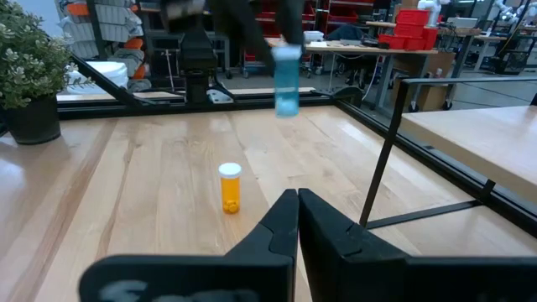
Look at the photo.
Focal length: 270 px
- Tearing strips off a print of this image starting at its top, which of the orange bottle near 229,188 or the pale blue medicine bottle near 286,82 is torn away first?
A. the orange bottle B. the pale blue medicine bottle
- B.
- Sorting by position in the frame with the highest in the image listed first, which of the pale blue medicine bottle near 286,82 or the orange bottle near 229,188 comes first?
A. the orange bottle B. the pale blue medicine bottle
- B.
